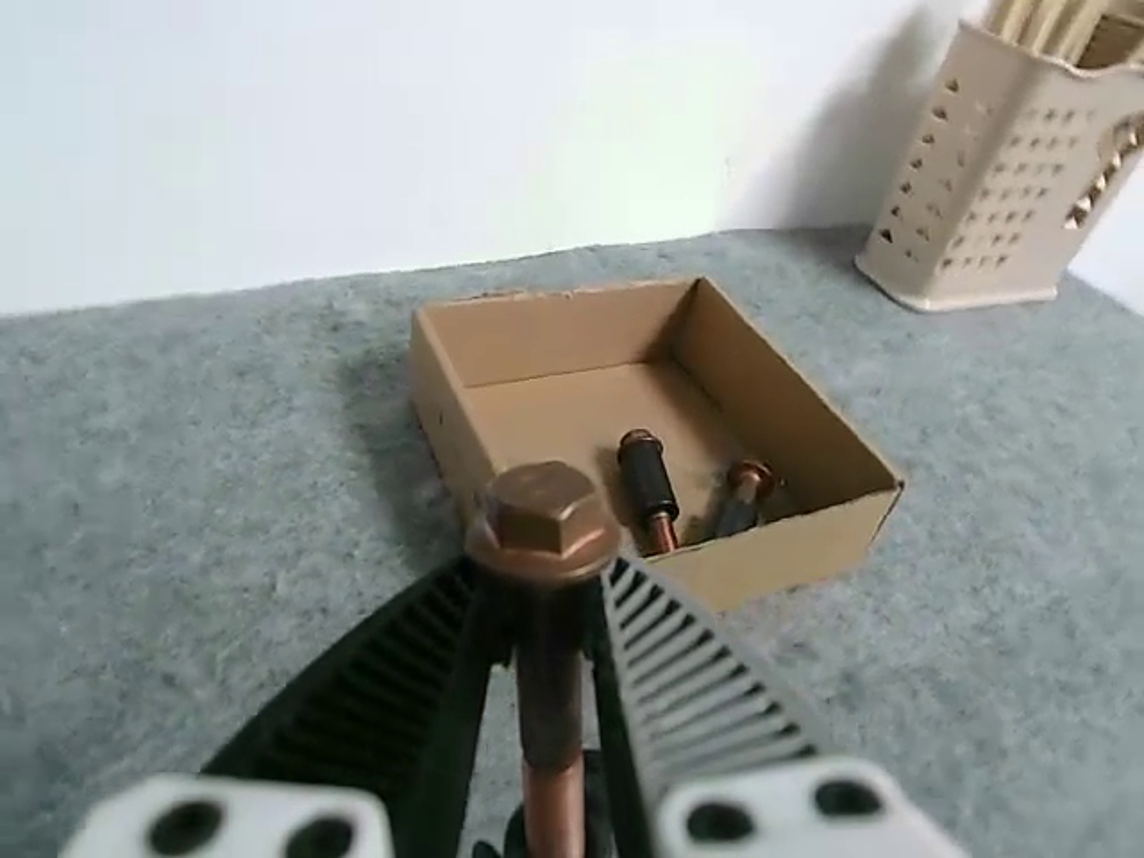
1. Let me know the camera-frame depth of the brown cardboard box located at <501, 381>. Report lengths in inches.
Approximately 15.5 inches.
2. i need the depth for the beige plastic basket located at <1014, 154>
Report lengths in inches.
Approximately 17.6 inches.
